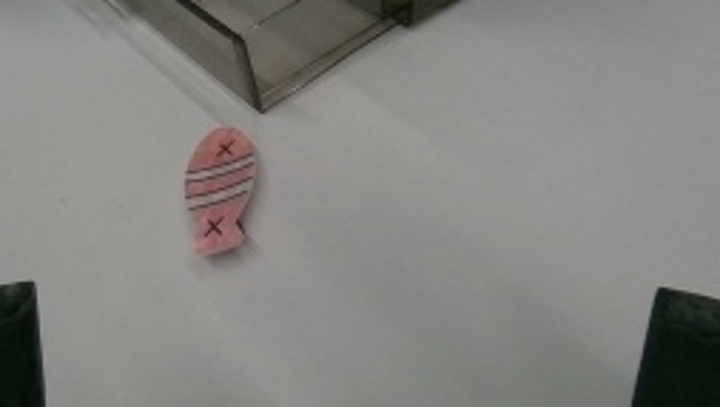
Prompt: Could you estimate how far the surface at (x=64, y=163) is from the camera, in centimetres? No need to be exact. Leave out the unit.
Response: 21

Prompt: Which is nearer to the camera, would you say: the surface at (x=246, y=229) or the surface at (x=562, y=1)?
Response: surface at (x=246, y=229)

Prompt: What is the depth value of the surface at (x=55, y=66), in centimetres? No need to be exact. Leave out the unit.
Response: 25

